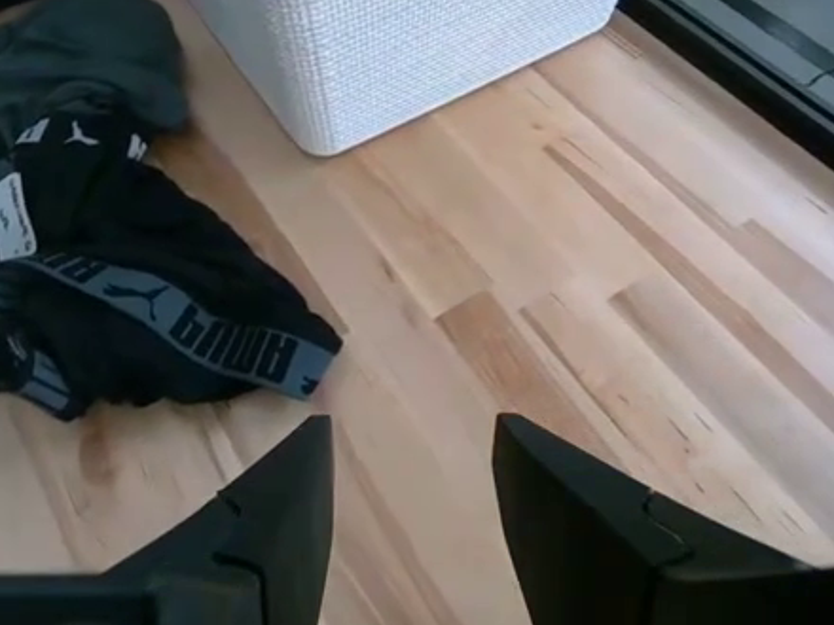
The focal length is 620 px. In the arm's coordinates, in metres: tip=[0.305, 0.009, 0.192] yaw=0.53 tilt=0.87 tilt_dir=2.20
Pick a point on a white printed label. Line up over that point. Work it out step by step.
White printed label: at (4, 209)
Going straight down, the gripper lands at: (434, 583)
Gap right in the picture ≈ -0.236 m
Gap up in the picture ≈ 0.195 m
Picture right, in the arm's axes = (cos(yaw), sin(yaw)) = (cos(0.53), sin(0.53)) = (0.863, 0.506)
Picture up, in the arm's axes = (-sin(yaw), cos(yaw)) = (-0.506, 0.863)
Move = gap right × picture right + gap up × picture up = -0.236 × (0.863, 0.506) + 0.195 × (-0.506, 0.863) = (-0.302, 0.049) m
New position = tip + move = (0.305, 0.009) + (-0.302, 0.049) = (0.003, 0.058) m
Distance to move = √((-0.302)² + 0.049²) = 0.306 m
Lined up before the move (within 0.02 m)? 0.306 ≥ 0.02, so no
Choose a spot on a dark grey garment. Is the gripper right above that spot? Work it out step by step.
Dark grey garment: at (84, 57)
Going straight down, the gripper lands at: (434, 583)
Gap right in the picture ≈ -0.216 m
Gap up in the picture ≈ 0.320 m
Picture right, in the arm's axes = (cos(yaw), sin(yaw)) = (cos(0.53), sin(0.53)) = (0.863, 0.506)
Picture up, in the arm's axes = (-sin(yaw), cos(yaw)) = (-0.506, 0.863)
Move = gap right × picture right + gap up × picture up = -0.216 × (0.863, 0.506) + 0.320 × (-0.506, 0.863) = (-0.348, 0.167) m
New position = tip + move = (0.305, 0.009) + (-0.348, 0.167) = (-0.043, 0.176) m
Distance to move = √((-0.348)² + 0.167²) = 0.386 m
Lined up (within 0.02 m)? 0.386 ≥ 0.02, so no
